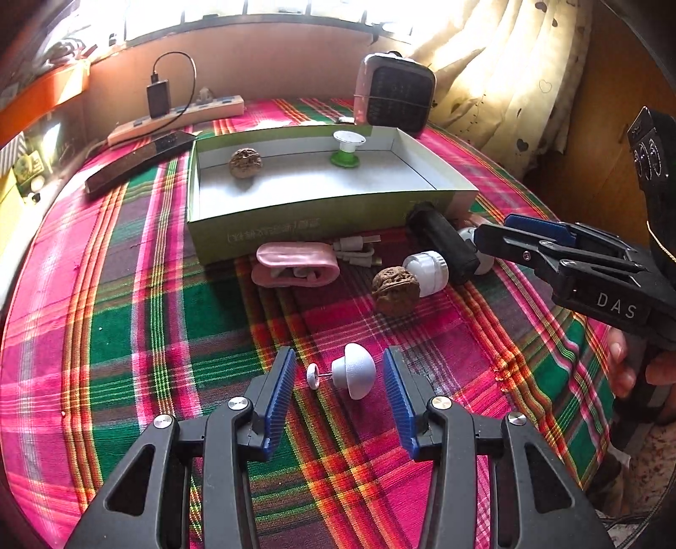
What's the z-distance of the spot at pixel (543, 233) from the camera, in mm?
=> Approximately 142 mm.
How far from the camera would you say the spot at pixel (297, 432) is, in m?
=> I'd estimate 0.106 m.
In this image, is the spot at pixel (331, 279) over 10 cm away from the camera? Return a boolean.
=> True
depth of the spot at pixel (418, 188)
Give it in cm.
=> Close to 25.2 cm.
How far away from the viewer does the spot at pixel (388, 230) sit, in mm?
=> The depth is 201 mm.
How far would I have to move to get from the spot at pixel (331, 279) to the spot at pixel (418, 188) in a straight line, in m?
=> My estimate is 0.166 m.
